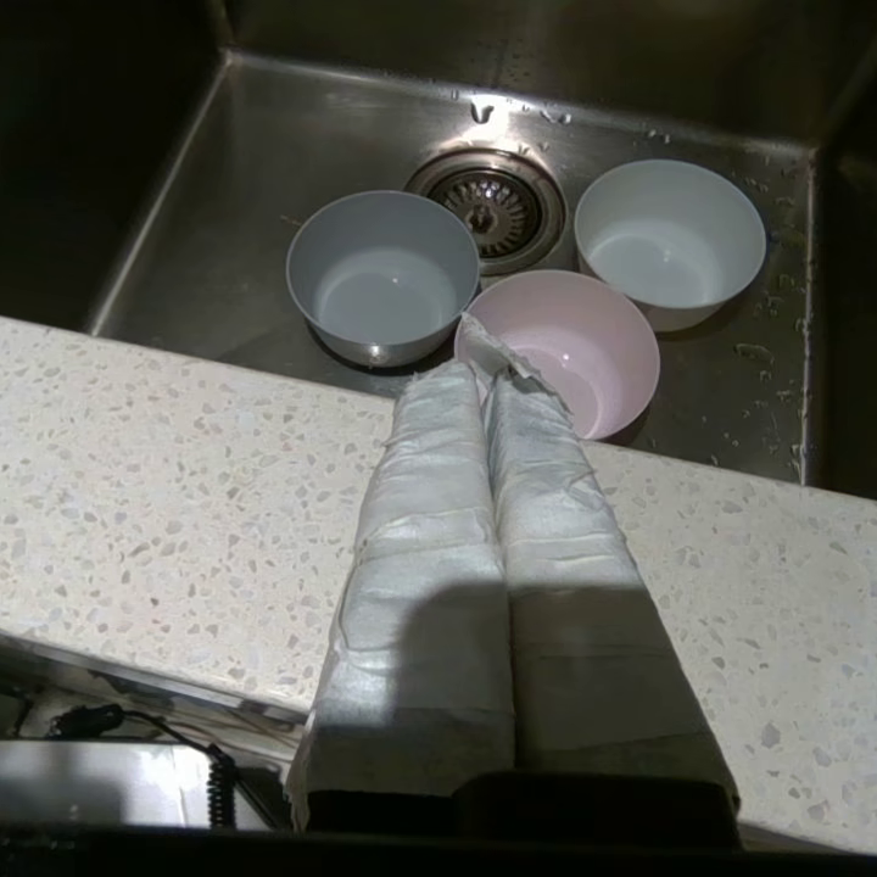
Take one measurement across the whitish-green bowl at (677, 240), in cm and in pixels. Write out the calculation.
Actual span ≈ 12.0 cm
Opposite edges: (603, 173), (736, 294)
Span in pixels = sqrt((736 - 603)^2 + (294 - 173)^2) = 180 px
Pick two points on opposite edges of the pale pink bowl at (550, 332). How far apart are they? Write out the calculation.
Actual span ≈ 12.1 cm
Opposite edges: (483, 289), (652, 399)
Span in pixels = sqrt((652 - 483)^2 + (399 - 289)^2) = 202 px
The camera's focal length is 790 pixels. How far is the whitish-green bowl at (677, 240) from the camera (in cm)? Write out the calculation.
Distance from the camera = focal length * actual span / span in pixels = 790 * 12.0 / 180 = 52.7 cm
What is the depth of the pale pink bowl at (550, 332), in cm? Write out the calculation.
Distance from the camera = focal length * actual span / span in pixels = 790 * 12.1 / 202 = 47.3 cm
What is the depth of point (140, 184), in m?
0.54
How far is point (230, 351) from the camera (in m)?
0.51
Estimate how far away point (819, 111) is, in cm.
53.6
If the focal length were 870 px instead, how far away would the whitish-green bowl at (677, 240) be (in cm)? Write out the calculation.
Distance from the camera = focal length * actual span / span in pixels = 870 * 12.0 / 180 = 58.0 cm
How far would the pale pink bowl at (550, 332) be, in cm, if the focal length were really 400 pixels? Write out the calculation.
Distance from the camera = focal length * actual span / span in pixels = 400 * 12.1 / 202 = 24.0 cm
